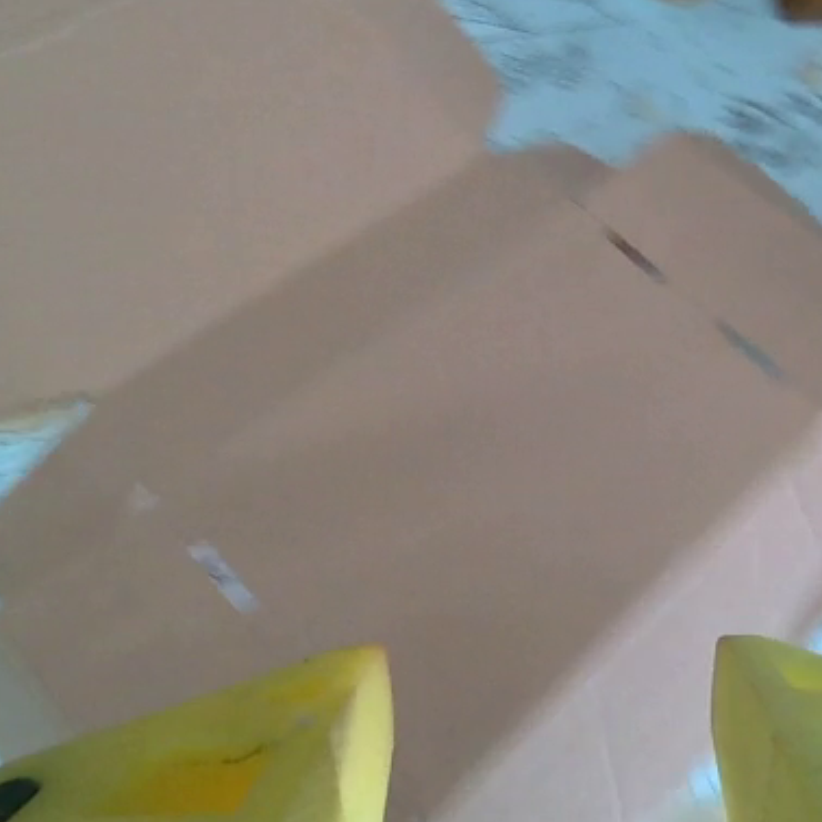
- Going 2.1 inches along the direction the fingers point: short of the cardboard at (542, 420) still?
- Yes.
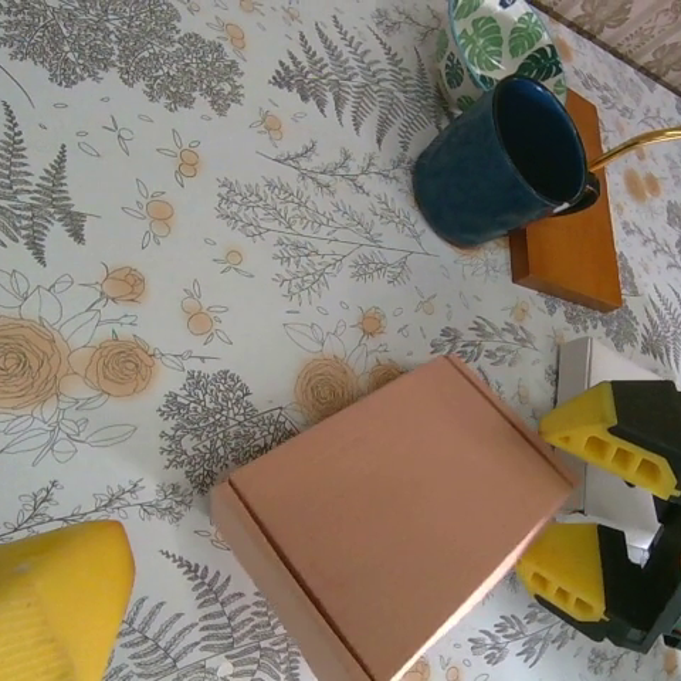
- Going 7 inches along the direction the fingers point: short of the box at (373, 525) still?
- No.
